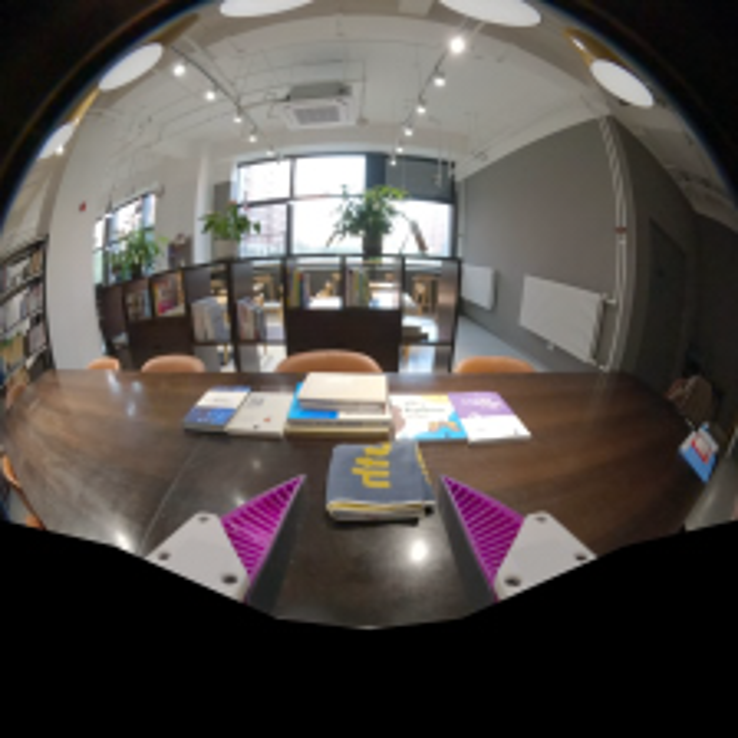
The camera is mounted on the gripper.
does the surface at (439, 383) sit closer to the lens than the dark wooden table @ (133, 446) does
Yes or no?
no
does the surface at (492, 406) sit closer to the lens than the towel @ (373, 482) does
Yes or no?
no
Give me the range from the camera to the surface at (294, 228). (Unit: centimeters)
565.3 cm
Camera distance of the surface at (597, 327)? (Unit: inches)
81.5 in
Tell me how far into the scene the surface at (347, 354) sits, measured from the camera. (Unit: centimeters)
116.4 cm
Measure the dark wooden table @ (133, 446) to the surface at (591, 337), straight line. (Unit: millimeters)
3262 mm
